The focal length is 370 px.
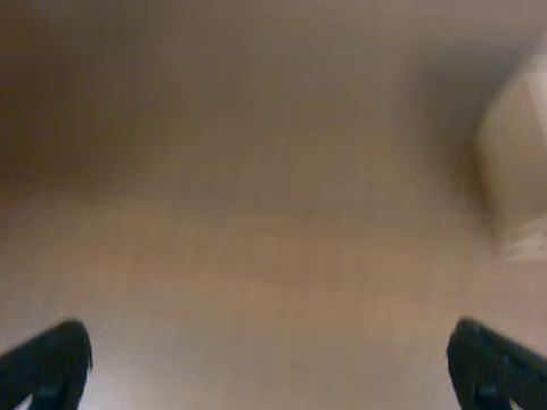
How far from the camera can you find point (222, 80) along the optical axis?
43.1 centimetres

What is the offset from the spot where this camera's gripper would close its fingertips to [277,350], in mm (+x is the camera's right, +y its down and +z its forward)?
(4, 94, 229)

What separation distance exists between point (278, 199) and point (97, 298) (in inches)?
7.87

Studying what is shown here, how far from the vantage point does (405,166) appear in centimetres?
37.5

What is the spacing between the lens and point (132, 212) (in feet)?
1.254

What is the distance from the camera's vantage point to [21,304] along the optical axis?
35.9cm

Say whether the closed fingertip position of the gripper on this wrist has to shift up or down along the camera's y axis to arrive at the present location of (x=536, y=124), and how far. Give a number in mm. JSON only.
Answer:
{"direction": "up", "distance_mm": 97}

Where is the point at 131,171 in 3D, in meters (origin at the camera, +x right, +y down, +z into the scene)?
(-0.153, -0.036, 0.399)

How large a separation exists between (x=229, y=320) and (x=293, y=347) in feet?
0.204

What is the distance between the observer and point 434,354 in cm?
31.3

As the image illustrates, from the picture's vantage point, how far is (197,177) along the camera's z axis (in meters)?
0.389

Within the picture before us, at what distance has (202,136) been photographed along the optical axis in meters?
0.407

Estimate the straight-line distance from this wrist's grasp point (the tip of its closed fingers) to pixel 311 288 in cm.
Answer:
25.2

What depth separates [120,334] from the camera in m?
0.341

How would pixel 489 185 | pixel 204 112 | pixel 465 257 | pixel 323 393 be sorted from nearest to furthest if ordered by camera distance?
pixel 323 393
pixel 465 257
pixel 489 185
pixel 204 112

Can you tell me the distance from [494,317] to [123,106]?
438mm

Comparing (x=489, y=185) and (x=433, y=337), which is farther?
(x=489, y=185)

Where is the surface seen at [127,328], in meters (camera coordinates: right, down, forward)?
(-0.136, 0.115, 0.342)

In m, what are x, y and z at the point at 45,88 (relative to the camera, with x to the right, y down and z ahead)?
(-0.281, -0.143, 0.451)

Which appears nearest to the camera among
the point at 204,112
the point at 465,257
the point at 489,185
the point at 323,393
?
the point at 323,393

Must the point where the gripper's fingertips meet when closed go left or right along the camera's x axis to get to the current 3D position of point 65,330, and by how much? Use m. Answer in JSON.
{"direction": "left", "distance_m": 0.047}

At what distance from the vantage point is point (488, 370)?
0.078 meters

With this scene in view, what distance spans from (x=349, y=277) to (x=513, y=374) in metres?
0.275

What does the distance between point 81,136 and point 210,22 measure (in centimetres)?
21.1

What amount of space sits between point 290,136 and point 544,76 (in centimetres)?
22.5

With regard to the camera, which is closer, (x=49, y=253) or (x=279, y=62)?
(x=49, y=253)
